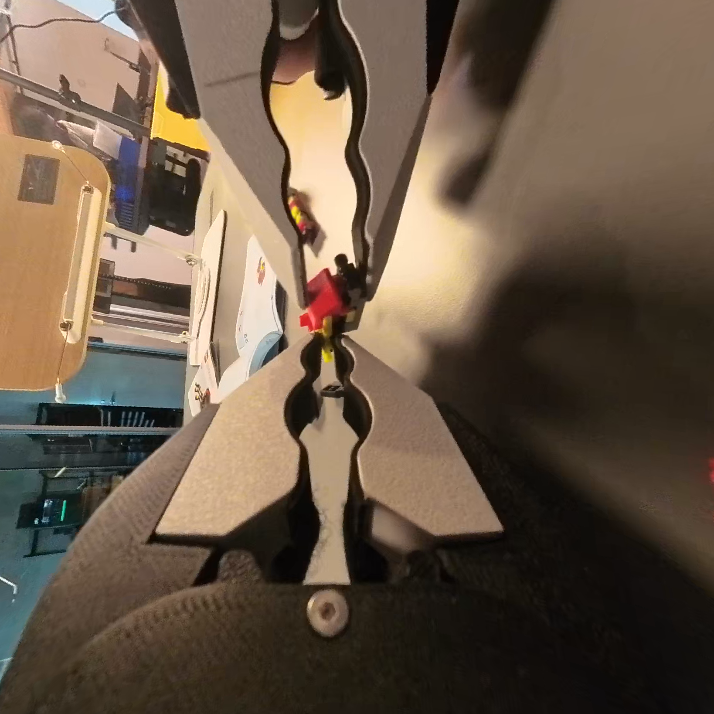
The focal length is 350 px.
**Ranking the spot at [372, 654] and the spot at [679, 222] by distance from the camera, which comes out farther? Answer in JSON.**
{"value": "spot at [679, 222]"}

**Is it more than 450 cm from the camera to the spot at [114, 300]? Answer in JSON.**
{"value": false}

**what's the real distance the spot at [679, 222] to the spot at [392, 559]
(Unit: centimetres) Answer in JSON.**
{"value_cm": 9.7}

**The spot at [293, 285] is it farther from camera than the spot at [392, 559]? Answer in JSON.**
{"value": true}

